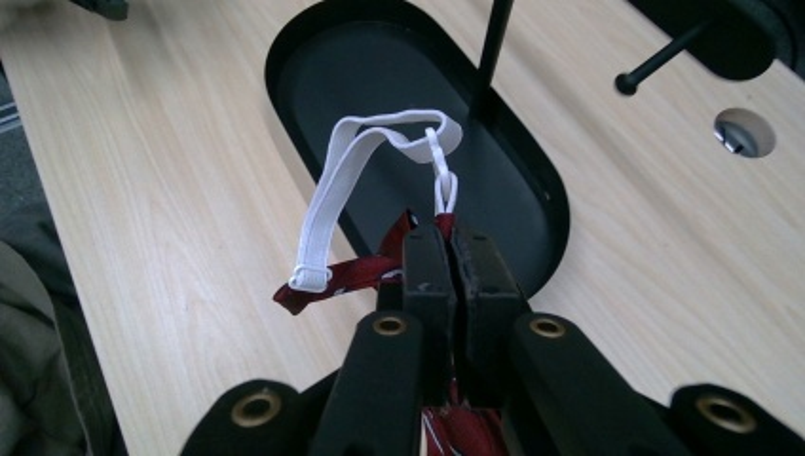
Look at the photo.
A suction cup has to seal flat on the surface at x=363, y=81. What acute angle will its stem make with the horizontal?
89 deg
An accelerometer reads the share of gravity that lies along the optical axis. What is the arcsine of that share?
70 deg
